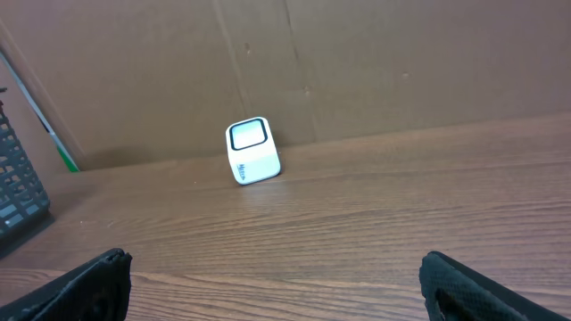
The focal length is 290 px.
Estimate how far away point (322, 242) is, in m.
0.365
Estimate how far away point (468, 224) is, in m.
0.329
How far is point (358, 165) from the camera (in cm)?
51.5
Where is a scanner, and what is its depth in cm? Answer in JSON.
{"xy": [253, 151], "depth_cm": 53.4}
